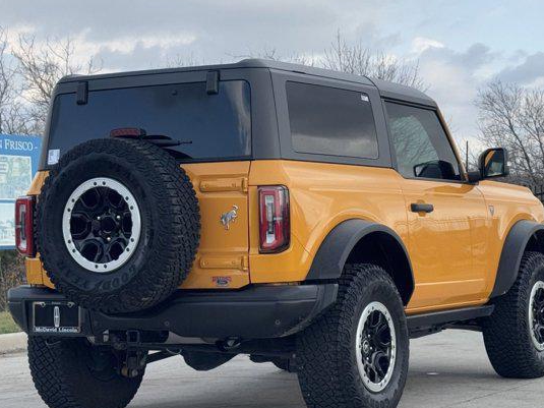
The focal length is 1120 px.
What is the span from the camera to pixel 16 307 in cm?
689

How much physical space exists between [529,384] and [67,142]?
4.02 m

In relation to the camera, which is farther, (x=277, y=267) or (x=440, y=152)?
(x=440, y=152)

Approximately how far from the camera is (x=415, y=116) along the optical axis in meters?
8.24

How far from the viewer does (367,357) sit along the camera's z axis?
663 centimetres

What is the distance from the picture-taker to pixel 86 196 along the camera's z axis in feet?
20.6

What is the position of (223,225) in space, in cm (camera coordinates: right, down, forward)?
(-27, 12, 628)

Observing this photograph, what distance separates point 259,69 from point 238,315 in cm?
145

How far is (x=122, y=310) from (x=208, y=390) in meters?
2.89

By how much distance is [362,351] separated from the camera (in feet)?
21.6

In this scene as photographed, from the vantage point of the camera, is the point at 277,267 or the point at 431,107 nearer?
the point at 277,267

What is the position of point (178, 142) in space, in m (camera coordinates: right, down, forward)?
(-0.55, -0.36, 6.59)

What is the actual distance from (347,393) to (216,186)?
1370 mm

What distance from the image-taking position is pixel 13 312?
694cm

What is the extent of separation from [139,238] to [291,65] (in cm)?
151

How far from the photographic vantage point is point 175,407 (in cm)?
795

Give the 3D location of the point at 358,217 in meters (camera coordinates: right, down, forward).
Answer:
(0.52, 0.08, 6.76)

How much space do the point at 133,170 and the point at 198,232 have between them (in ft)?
1.64

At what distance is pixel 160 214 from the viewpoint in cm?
605

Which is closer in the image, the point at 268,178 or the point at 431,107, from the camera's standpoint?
the point at 268,178

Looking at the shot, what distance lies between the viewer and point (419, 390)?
27.9 feet
